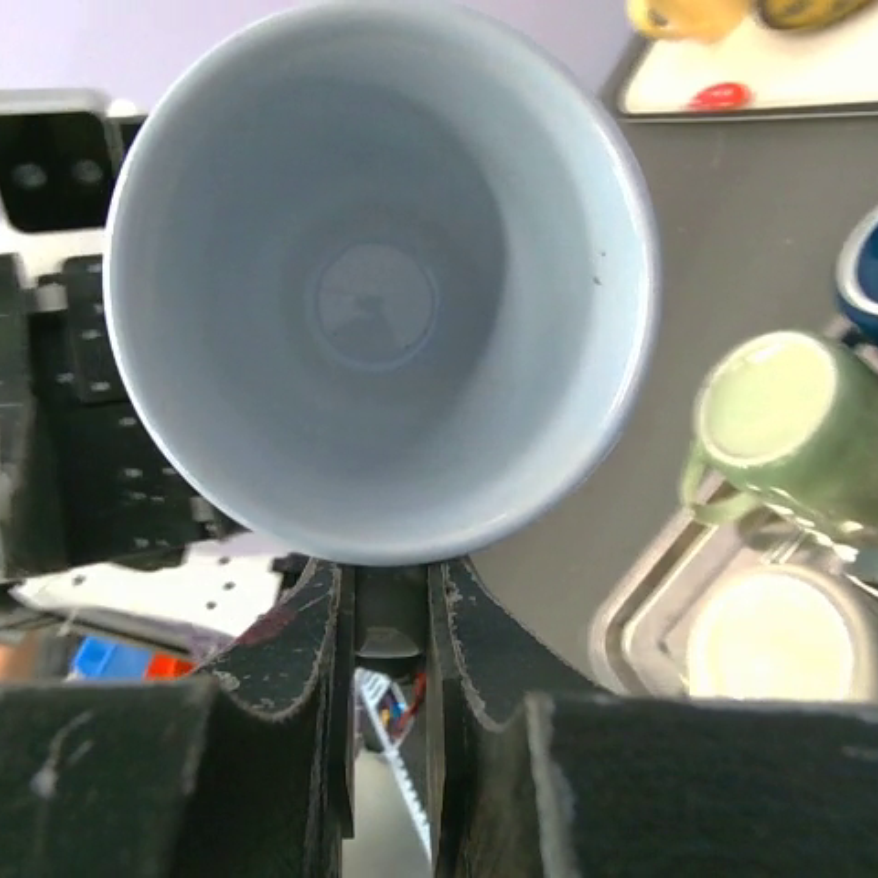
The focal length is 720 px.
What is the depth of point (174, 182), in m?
0.101
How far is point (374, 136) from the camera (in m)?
0.118
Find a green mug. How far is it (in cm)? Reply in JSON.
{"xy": [803, 428], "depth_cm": 32.2}
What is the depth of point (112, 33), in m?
0.632
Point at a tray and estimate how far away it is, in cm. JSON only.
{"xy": [641, 630], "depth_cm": 45.9}
